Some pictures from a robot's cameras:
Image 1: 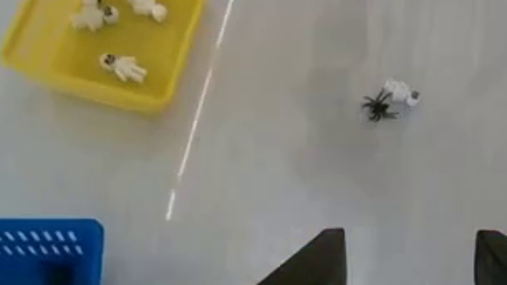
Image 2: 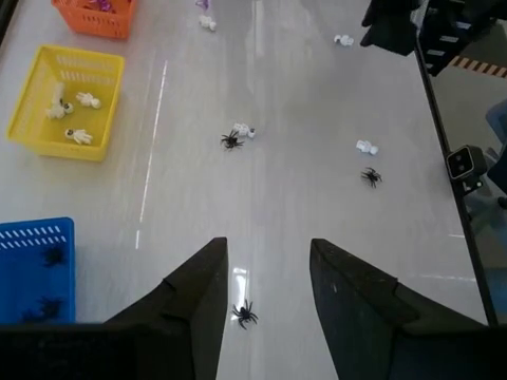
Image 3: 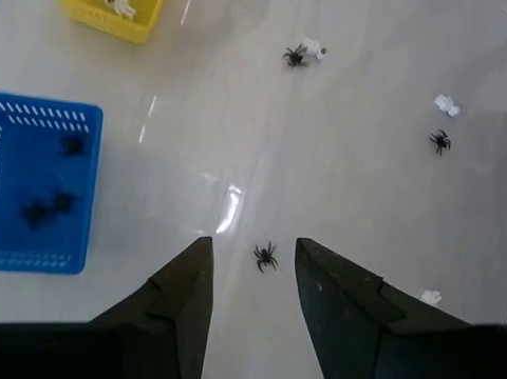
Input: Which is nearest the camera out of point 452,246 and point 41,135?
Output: Point 41,135
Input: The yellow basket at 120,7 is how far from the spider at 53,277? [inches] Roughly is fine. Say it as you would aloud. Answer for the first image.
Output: Nine inches
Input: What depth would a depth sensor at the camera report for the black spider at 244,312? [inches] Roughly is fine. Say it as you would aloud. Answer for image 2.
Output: Seventeen inches
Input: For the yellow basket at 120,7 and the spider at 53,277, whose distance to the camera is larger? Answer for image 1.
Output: The yellow basket
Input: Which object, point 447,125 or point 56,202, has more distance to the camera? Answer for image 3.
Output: Point 447,125
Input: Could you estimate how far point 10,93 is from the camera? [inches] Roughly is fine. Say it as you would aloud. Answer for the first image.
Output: Eighteen inches
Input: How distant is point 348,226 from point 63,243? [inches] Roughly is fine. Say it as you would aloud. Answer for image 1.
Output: Eight inches
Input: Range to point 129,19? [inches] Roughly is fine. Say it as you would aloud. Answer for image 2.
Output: Twenty inches
